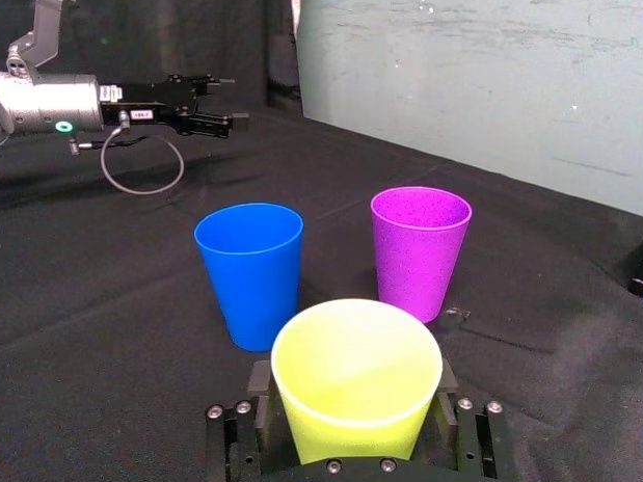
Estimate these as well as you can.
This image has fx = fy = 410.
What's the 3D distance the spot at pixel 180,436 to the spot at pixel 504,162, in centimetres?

76.8 centimetres

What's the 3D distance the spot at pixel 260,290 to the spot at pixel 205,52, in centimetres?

78.7 centimetres

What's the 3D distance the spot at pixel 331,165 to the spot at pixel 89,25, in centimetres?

53.0 centimetres

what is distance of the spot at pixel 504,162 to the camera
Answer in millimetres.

795 millimetres

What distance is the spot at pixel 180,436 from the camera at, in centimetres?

21.4 centimetres

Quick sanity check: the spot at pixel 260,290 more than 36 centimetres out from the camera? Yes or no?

No

